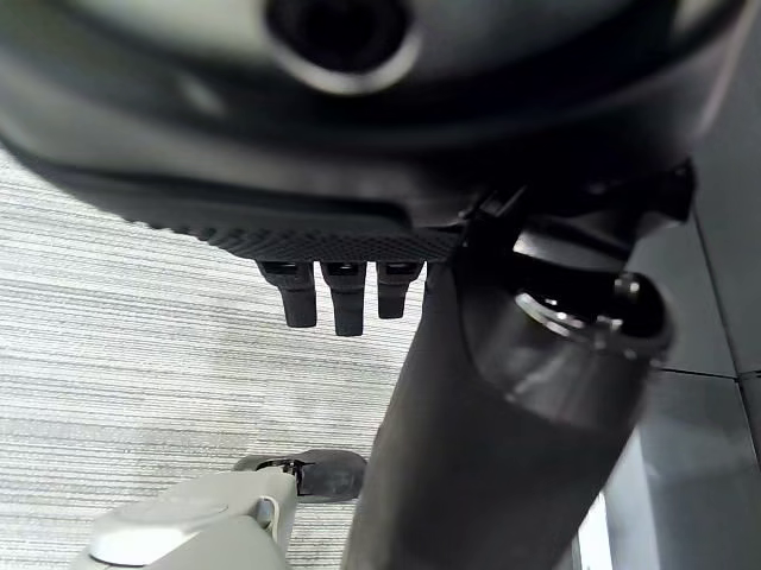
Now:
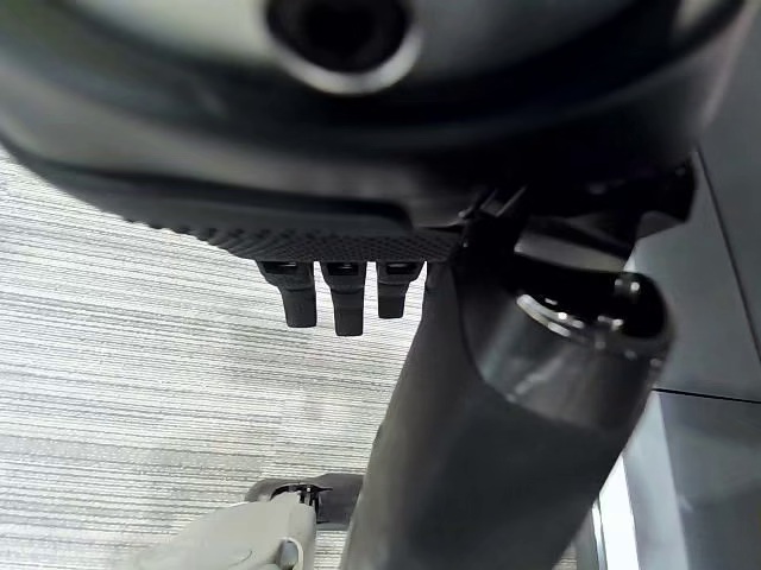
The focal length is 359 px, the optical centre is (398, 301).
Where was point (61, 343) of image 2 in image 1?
[40, 326]
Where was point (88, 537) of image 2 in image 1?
[74, 513]
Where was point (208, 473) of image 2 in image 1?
[193, 450]
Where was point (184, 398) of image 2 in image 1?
[167, 379]
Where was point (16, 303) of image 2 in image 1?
out of view
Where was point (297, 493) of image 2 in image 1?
[281, 467]
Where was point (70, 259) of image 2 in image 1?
[47, 242]
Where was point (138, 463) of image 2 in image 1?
[122, 442]
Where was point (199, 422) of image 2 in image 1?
[182, 401]
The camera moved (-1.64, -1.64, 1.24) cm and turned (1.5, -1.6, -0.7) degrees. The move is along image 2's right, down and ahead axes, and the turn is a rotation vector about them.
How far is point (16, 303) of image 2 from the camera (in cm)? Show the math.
Same point in image 1: out of view, so can't triangulate
Depth ≈ 49.1 cm
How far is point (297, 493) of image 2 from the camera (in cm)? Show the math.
Same point in image 1: (281, 467)
Lens distortion: small
Without the rotation = (281, 467) rotated by (-1.5, 1.6, 0.7) degrees = (289, 476)
Shift in y = 476 − 493 = -17 px
Pixels from centre = 476 − 301 = 175 px
Depth = (focal length × move down − pixels from centre × move ahead) / shift = (359 × (-1.64) − 175 × 1.24) / (-17) = (-588.76 − 217) / (-17) = -805.76 / (-17) = 47.4 cm
